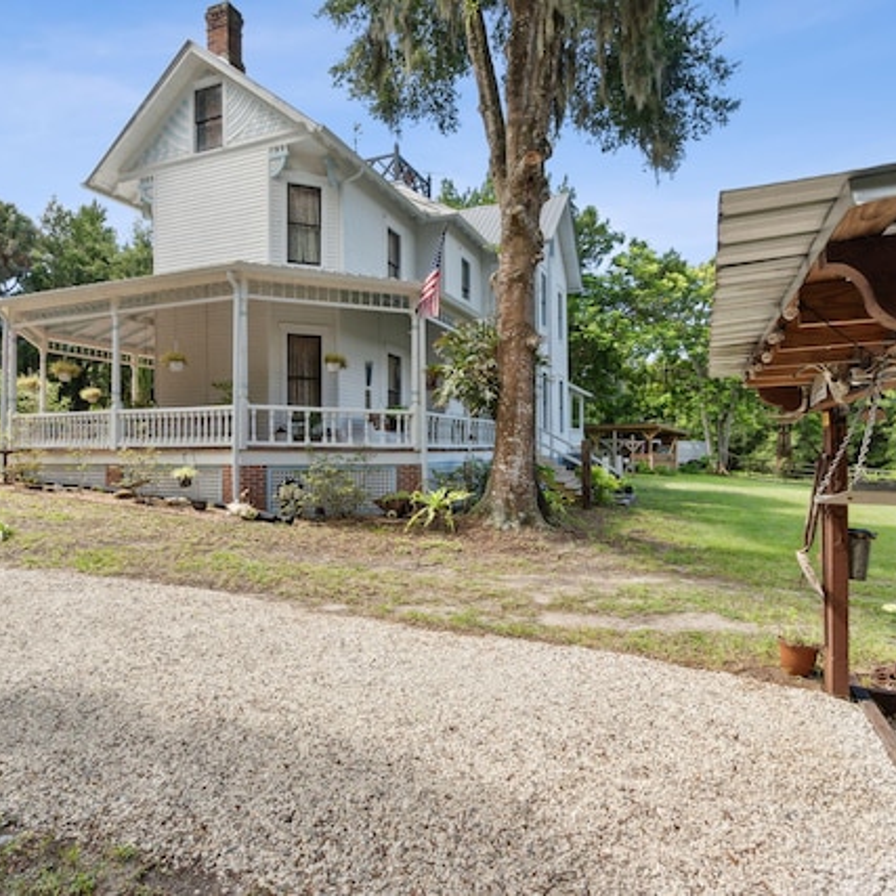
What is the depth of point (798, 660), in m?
4.754
